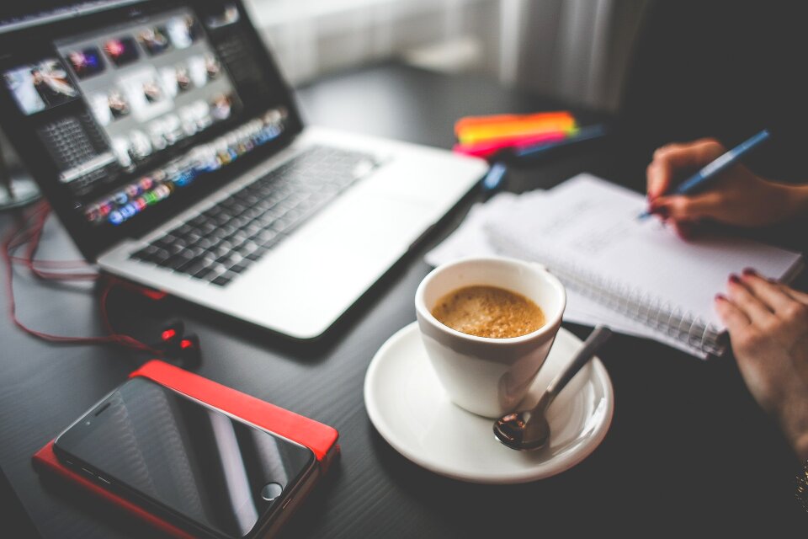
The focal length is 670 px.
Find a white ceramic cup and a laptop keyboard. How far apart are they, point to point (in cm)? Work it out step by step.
White ceramic cup: at (484, 356), depth ≈ 34.4 cm
Laptop keyboard: at (256, 216), depth ≈ 54.9 cm
Offset in the image plane ≈ 18.4 cm
Depth offset = 54.9 - 34.4 = 20.5 cm
Total distance = √(offset in the image plane² + depth offset²) = √(18.4² + 20.5²) = 27.5 cm
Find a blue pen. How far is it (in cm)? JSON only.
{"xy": [716, 166], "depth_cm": 52.3}
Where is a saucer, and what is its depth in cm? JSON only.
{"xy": [470, 433], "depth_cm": 37.0}
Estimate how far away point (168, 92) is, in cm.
56.5
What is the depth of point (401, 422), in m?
0.374
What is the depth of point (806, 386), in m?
0.390
